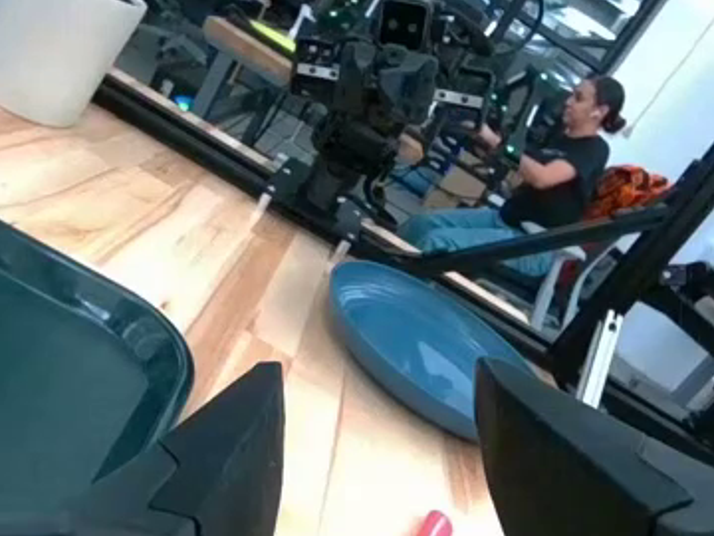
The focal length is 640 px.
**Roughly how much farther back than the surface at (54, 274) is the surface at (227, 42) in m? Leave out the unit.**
1.654

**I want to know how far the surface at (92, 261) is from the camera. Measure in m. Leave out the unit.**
0.450

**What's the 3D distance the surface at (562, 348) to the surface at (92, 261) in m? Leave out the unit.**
0.603

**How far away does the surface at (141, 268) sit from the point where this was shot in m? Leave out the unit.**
0.479

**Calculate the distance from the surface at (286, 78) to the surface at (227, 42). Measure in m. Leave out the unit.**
0.255

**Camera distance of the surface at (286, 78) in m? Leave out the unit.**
1.968

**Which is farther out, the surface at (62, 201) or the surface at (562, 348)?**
surface at (562, 348)

